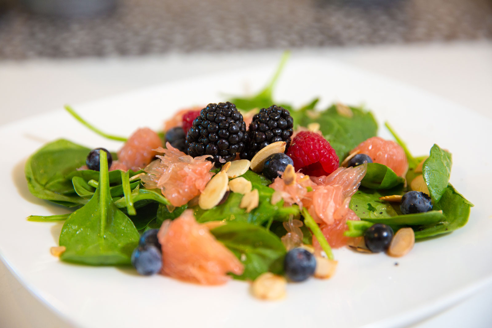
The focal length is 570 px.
Of the two, the blueberry at [299, 264] and the ripe blackberry at [217, 132], which is closest to the camera?

the blueberry

So how far away from us is the toasted almond slice at [214, 191] in this picture?

10.6 inches

Please identify which of pixel [252, 274] and the red raspberry at [313, 154] is nearest the camera.

pixel [252, 274]

Which of pixel [354, 129] and pixel [350, 263] is the camera farther from?

pixel [354, 129]

Along the viewing direction, how far away is the salad?

10.5 inches

Camera-to-green leafy green at [99, 229] range?

10.7 inches

Between the salad at [245, 194] and the green leafy green at [99, 229], what's the distance?

2.8 inches

Report the depth value at pixel [486, 232].

10.6 inches

